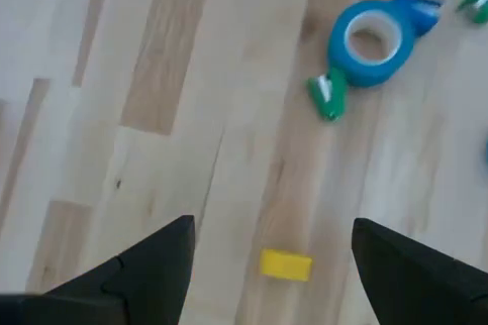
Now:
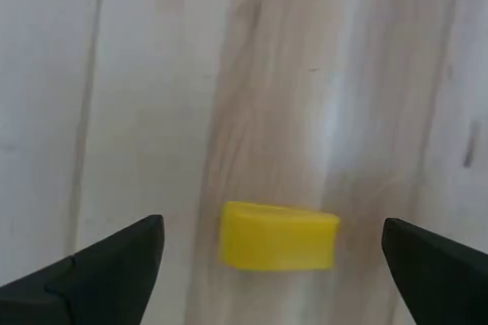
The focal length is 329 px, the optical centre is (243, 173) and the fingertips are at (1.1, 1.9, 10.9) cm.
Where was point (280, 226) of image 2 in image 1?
[286, 260]
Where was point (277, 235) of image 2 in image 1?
[285, 263]
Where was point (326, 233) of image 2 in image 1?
[306, 265]
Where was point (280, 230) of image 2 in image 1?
[286, 261]
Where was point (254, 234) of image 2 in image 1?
[275, 262]
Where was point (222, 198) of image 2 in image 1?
[262, 247]
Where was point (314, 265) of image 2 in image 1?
[301, 278]
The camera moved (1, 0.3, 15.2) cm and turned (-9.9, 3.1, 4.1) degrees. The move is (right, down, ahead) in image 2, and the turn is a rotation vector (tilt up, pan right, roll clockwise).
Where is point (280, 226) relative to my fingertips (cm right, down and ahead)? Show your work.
Match in image 1: (286, 260)
Lens distortion: small
Without the rotation = (286, 260) rotated by (9.9, -3.1, -4.1) degrees = (271, 198)
Shift in y = 198 − 226 = -28 px
Pixels from centre = 198 − 173 = 25 px
Depth = (focal length × move down − pixels from centre × move ahead) ÷ shift = (329 × 0.3 − 25 × 15.2) ÷ (-28) = (98.7 − 380) ÷ (-28) = -281.3 ÷ (-28) = 10.0 cm
Right of the camera = (x − centre x) × depth ÷ focal length = (280 − 243) × 10.0 ÷ 329 = 1.1 cm
Down from the camera = (y − centre y) × depth ÷ focal length = (226 − 173) × 10.0 ÷ 329 = 1.6 cm
From the fingertips = (right, down, depth) − fingertips = (1.1, 1.6, 10.0) − (1.1, 1.9, 10.9) = (0.0, -0.3, -0.9) cm
Between the fingers? yes
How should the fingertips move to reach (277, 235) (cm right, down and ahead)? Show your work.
Match in image 1: (285, 263)
Lens distortion: small
Without the rotation = (285, 263) rotated by (9.9, -3.1, -4.1) degrees = (270, 201)
Shift in y = 201 − 235 = -34 px
Pixels from centre = 201 − 173 = 28 px
Depth = (focal length × move down − pixels from centre × move ahead) ÷ shift = (329 × 0.3 − 28 × 15.2) ÷ (-34) = (98.7 − 425.6) ÷ (-34) = -326.9 ÷ (-34) = 9.6 cm
Right of the camera = (x − centre x) × depth ÷ focal length = (277 − 243) × 9.6 ÷ 329 = 1.0 cm
Down from the camera = (y − centre y) × depth ÷ focal length = (235 − 173) × 9.6 ÷ 329 = 1.8 cm
From the fingertips = (right, down, depth) − fingertips = (1.0, 1.8, 9.6) − (1.1, 1.9, 10.9) = (-0.1, -0.1, -1.3) cm
Between the fingers? yes
